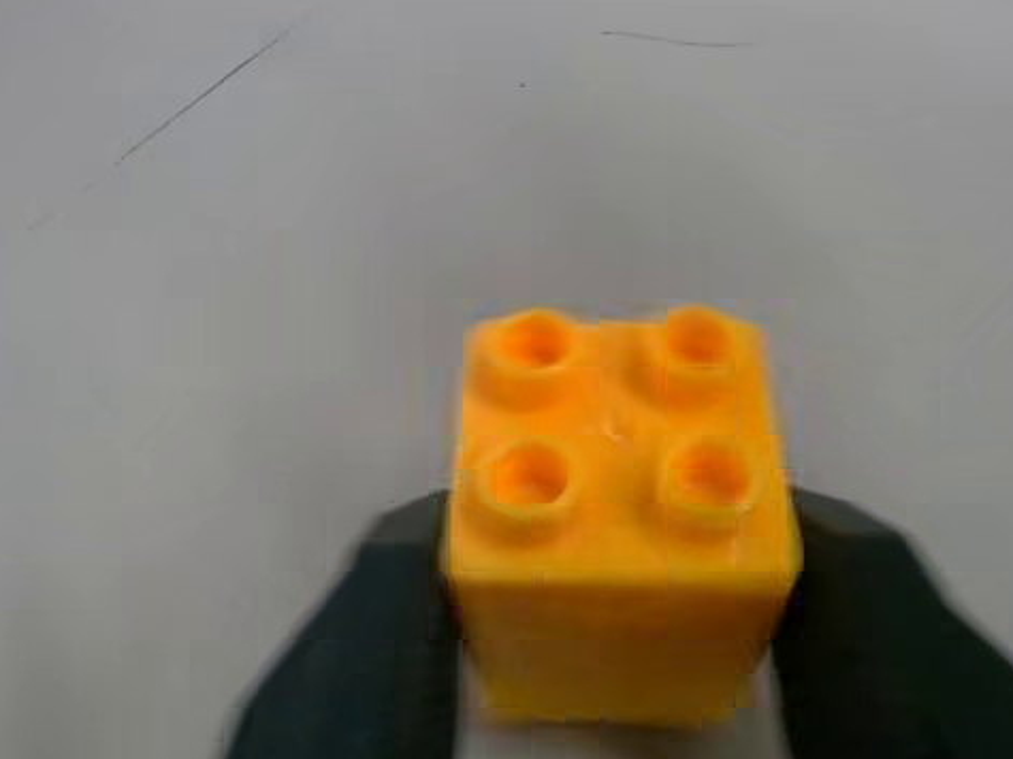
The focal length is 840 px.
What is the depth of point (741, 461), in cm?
7.6
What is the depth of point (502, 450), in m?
0.08
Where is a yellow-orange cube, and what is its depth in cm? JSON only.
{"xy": [623, 555], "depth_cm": 7.6}
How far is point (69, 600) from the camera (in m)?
0.11
